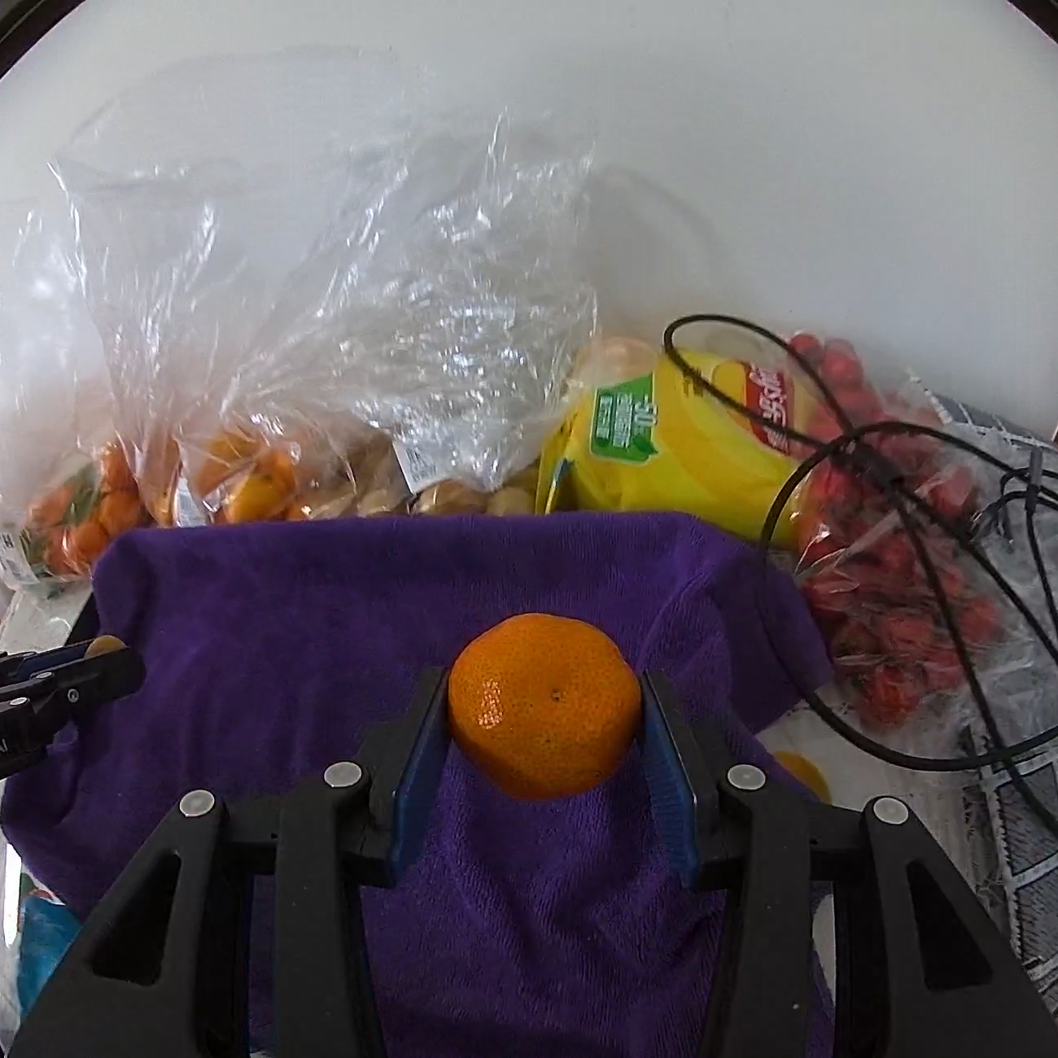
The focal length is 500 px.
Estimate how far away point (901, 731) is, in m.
0.146
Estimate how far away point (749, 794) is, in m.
0.069
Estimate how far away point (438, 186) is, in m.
0.157
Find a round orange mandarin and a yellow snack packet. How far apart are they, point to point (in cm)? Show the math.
Round orange mandarin: pixel (545, 705), depth ≈ 9.7 cm
Yellow snack packet: pixel (682, 440), depth ≈ 20.1 cm
Gap in the image plane ≈ 9.7 cm
Depth gap = 20.1 - 9.7 = 10.4 cm
Straight-line distance = √(gap in the image plane² + depth gap²) = √(9.7² + 10.4²) = 14.2 cm
